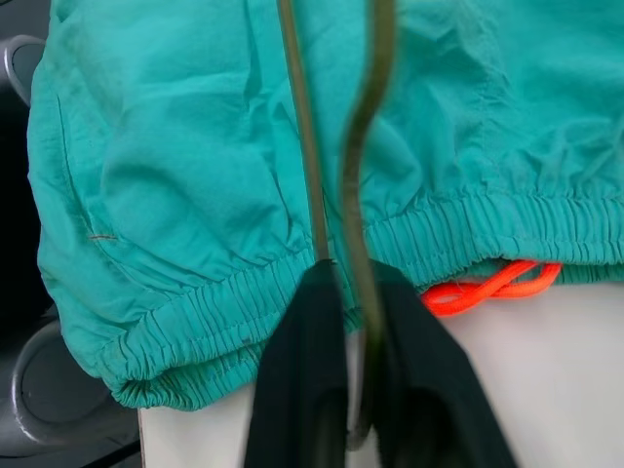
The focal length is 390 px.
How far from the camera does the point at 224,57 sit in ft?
0.38

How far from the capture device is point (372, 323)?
2.83 inches

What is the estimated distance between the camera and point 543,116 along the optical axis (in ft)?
0.35

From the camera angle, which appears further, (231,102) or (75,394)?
(75,394)

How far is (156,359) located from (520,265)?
0.10 metres

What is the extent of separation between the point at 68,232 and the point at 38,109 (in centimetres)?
6.2

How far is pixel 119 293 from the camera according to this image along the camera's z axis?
0.364 ft

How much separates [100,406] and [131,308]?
0.717 ft

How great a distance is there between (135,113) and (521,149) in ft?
0.37

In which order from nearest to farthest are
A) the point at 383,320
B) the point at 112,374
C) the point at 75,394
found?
the point at 383,320, the point at 112,374, the point at 75,394

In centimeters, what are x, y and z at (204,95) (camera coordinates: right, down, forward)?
(-3.1, -4.1, 11.3)

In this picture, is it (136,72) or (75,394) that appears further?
(75,394)

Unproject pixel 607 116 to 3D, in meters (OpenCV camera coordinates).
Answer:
(0.086, -0.034, 0.109)

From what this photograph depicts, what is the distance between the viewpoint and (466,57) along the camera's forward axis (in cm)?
10.4

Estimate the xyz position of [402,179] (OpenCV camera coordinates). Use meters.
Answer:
(0.025, -0.014, 0.101)

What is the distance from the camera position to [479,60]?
106 millimetres

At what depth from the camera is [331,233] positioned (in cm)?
9.8

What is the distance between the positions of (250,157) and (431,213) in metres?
0.05

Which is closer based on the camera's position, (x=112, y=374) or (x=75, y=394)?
(x=112, y=374)

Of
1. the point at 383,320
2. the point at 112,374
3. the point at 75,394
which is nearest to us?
the point at 383,320

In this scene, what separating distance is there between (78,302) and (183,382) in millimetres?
43

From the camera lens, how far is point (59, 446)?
0.848 feet

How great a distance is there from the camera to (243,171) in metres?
0.11
